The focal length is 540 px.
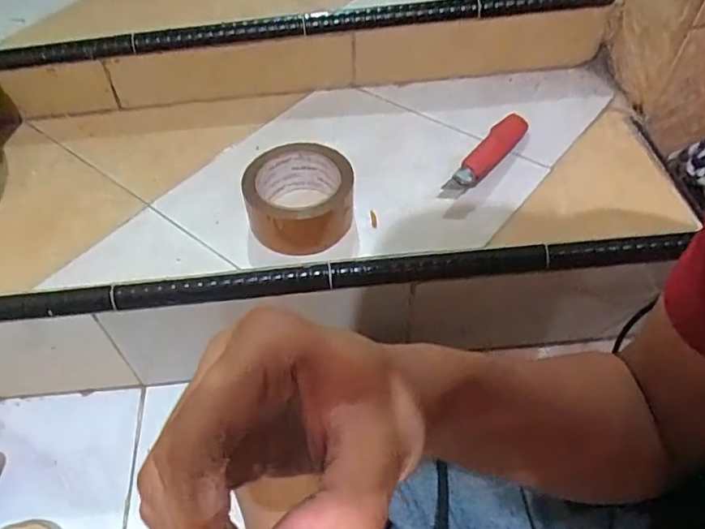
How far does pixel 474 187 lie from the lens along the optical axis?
0.556 meters

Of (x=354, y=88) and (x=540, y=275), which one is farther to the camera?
(x=354, y=88)

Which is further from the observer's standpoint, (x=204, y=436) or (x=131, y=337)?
(x=131, y=337)

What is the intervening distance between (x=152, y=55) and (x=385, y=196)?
323 mm

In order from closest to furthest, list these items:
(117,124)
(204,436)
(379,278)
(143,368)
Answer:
(204,436) → (379,278) → (143,368) → (117,124)

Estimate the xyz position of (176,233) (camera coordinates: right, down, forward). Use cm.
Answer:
(-17.3, -3.1, 51.5)

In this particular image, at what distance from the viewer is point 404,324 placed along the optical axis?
1.779 feet

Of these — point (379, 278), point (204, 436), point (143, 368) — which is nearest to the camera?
point (204, 436)

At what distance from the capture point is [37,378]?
557 mm

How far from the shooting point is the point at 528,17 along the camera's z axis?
0.642 meters

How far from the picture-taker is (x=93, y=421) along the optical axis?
56.9 centimetres

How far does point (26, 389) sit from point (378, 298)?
406 mm

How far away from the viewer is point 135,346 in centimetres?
53.0

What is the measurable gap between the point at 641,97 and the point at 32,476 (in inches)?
30.67

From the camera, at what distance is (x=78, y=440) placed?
555mm

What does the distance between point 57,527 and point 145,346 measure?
19.0 centimetres

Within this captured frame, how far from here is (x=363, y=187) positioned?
571mm

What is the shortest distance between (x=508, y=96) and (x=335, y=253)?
0.330 metres

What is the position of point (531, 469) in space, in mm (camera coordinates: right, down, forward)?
(93, 107, 289)

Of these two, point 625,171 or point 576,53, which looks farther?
point 576,53

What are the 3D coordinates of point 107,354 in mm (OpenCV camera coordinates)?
(-253, 93, 537)

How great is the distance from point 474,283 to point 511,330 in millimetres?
102

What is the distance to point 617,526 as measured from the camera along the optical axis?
377 mm
